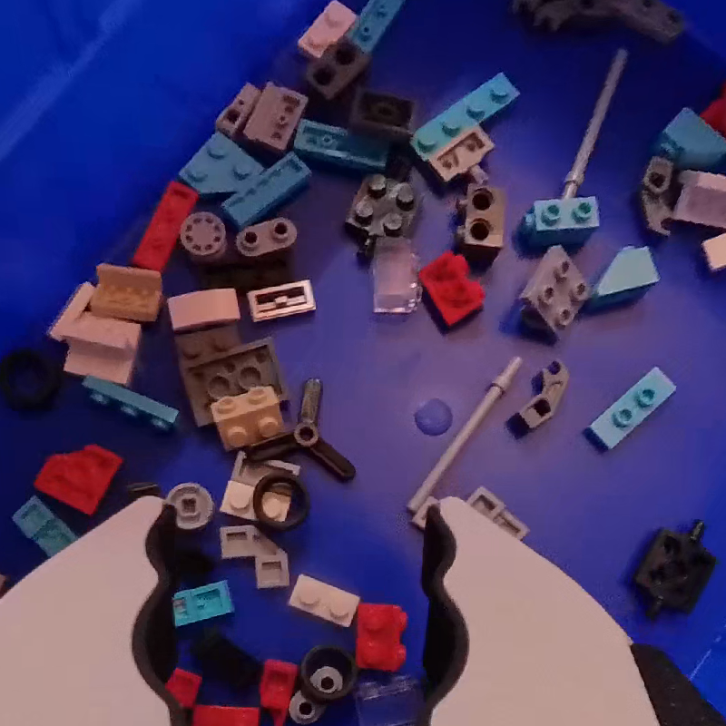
Seen from the camera, which is farther off, the point at 479,447 or the point at 580,6? Format: JSON -> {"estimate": "point at 580,6"}
Of the point at 99,18 and the point at 650,303, which lies nearer to the camera? Format: JSON -> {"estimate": "point at 99,18"}
Out of the point at 29,514 and the point at 395,162, which one is the farther away? Format: JSON -> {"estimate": "point at 395,162"}
What depth does the camera see the point at 247,44 at, in centimeters? Format: JSON -> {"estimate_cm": 20.7}
For the log: distance between the point at 479,447 and the point at 395,162, in centimeters? Format: JSON -> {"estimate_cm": 7.9}
